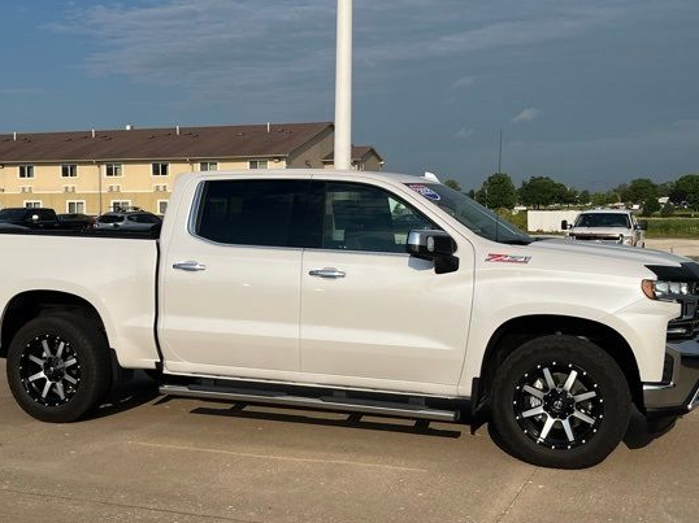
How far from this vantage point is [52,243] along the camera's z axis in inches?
261

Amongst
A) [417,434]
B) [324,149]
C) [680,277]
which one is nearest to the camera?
[680,277]

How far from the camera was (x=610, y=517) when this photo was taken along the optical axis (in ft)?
15.7

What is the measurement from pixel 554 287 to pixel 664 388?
912 millimetres

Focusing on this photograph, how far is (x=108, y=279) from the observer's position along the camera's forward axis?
21.1ft

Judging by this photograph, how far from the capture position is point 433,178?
23.0 ft

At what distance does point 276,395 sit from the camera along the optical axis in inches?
238

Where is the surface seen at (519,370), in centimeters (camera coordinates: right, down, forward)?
(110, 71, 563)

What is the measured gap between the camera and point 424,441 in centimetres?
629

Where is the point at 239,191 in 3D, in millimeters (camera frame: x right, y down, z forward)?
(-815, -521, 6396)

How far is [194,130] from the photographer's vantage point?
6268cm

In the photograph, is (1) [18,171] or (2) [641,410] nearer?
(2) [641,410]

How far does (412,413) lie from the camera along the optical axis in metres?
5.69

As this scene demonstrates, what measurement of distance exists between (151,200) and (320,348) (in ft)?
177

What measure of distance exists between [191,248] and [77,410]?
1596 mm

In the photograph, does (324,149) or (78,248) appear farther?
(324,149)

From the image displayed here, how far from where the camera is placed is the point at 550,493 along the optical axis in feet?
17.0

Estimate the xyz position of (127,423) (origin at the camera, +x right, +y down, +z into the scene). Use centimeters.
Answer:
(-175, 129, 680)

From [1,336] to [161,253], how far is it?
163 cm

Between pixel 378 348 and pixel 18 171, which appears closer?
pixel 378 348

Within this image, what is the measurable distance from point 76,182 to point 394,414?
5768 centimetres

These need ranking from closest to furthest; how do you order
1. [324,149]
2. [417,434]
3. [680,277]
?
[680,277]
[417,434]
[324,149]

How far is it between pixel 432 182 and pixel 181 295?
2.08 m
